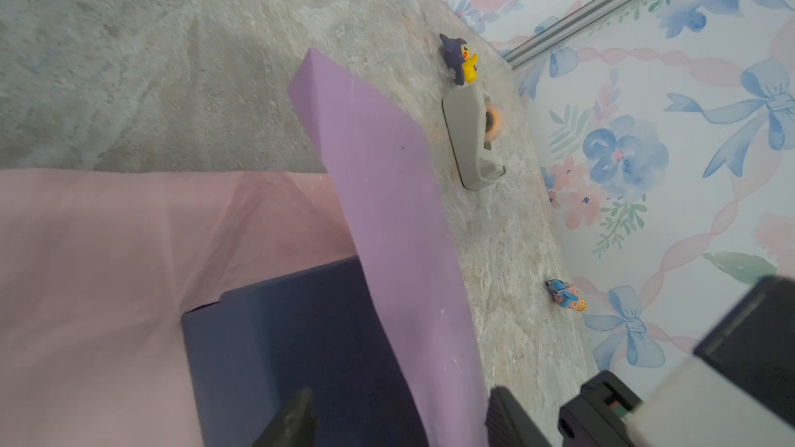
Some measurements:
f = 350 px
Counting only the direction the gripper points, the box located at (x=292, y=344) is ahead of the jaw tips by 1.4 inches.
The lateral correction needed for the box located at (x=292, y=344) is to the left.
